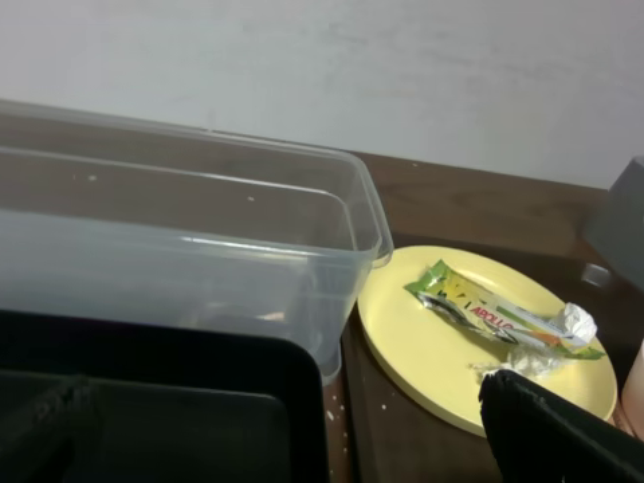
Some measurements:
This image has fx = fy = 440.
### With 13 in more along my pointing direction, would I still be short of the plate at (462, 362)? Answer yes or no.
No.

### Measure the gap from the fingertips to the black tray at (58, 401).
4.5 cm.

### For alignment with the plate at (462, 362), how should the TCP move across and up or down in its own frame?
Move the gripper 12.4 cm right and 14.3 cm down.

